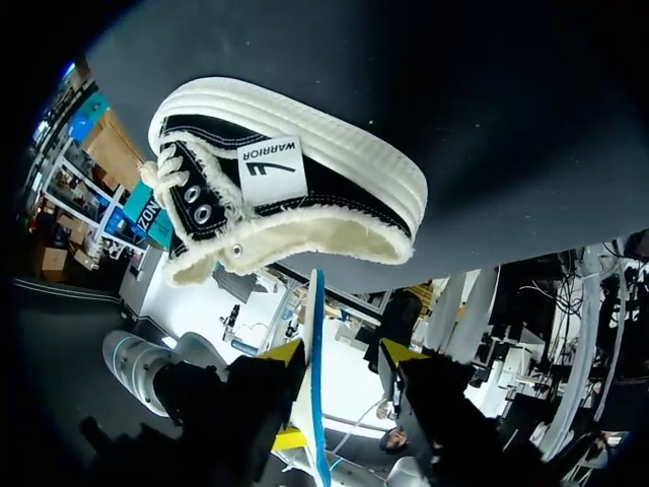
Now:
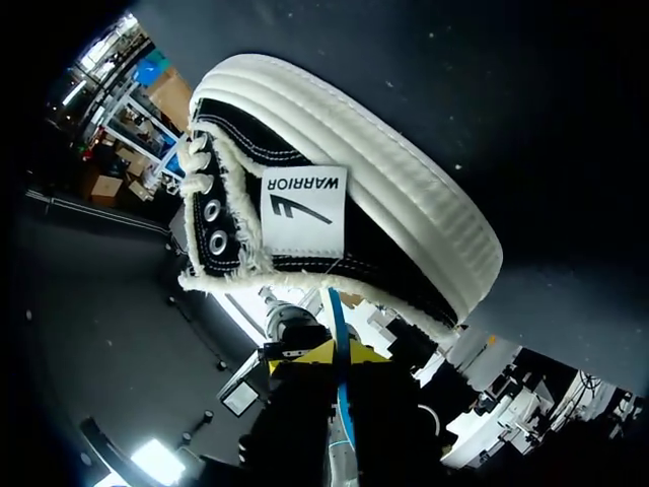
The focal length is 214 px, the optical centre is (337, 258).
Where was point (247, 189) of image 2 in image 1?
[223, 169]
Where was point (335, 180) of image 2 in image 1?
[292, 143]
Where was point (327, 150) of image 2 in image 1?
[280, 129]
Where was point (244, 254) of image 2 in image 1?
[230, 211]
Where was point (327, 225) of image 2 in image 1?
[292, 173]
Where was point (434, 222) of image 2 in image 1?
[365, 158]
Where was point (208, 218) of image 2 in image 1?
[189, 200]
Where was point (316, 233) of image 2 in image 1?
[286, 181]
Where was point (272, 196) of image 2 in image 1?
[248, 163]
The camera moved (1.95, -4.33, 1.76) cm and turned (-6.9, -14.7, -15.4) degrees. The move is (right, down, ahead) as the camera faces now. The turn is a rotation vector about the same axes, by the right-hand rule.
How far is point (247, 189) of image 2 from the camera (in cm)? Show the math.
Same point in image 1: (223, 169)
Lens distortion: too large to triangulate
Depth ~ 8.8 cm
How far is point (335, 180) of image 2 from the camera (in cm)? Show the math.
Same point in image 1: (292, 143)
Lens distortion: too large to triangulate
Depth ~ 7.3 cm
